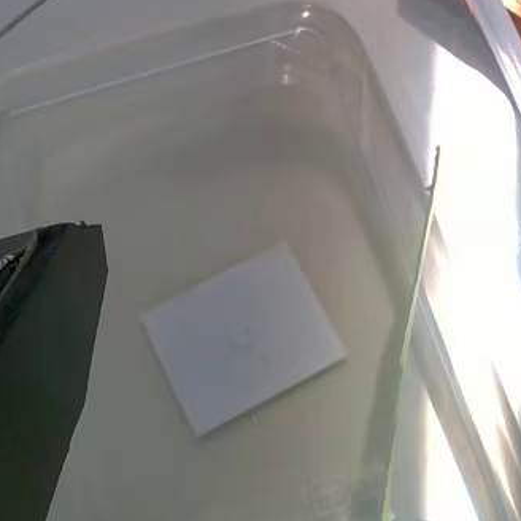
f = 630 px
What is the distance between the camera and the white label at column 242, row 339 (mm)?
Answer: Maybe 158 mm.
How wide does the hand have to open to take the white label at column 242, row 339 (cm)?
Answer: Probably around 4.3 cm.
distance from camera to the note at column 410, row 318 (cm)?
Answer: Roughly 16.0 cm from the viewpoint.
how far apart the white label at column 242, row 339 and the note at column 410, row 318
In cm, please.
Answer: About 4.3 cm, straight-line.
